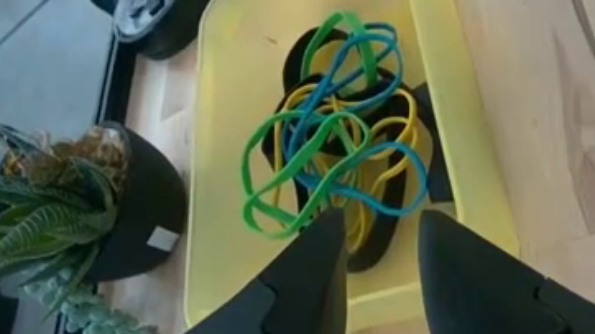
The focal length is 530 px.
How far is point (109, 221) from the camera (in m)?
0.287
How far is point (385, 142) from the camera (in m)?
0.230
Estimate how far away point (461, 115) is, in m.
0.195
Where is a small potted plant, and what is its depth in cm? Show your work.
Pixel: (84, 193)
Edges: (36, 296), (113, 123)
Apparent size = √((113 − 36)² + (296 − 123)²) = 189 px
Physical size ≈ 10.8 cm
Distance = focal length × physical size ÷ apparent size = 530 × 10.8 ÷ 189 = 30.3 cm
